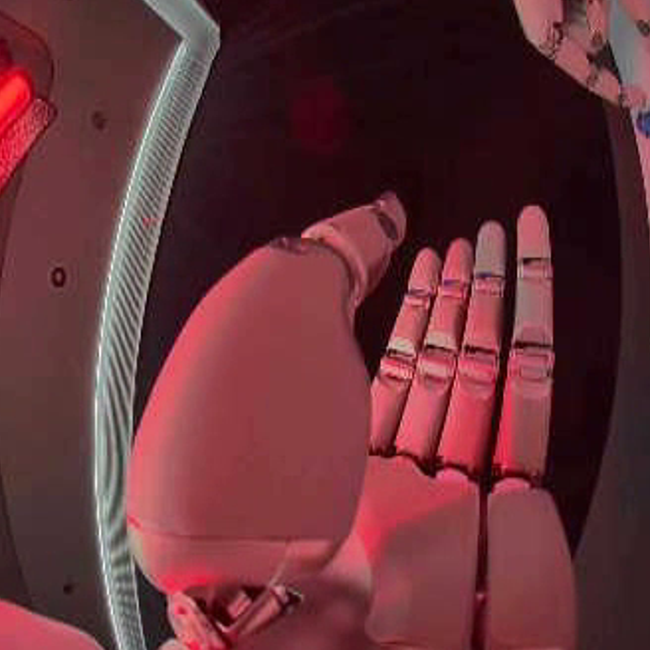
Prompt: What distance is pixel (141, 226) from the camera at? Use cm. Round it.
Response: 99 centimeters

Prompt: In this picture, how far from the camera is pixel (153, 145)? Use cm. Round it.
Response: 100 centimeters

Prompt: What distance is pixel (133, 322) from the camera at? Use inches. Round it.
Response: 38 inches

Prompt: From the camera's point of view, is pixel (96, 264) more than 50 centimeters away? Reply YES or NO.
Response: YES

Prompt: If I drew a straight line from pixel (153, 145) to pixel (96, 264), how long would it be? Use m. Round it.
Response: 0.51 meters

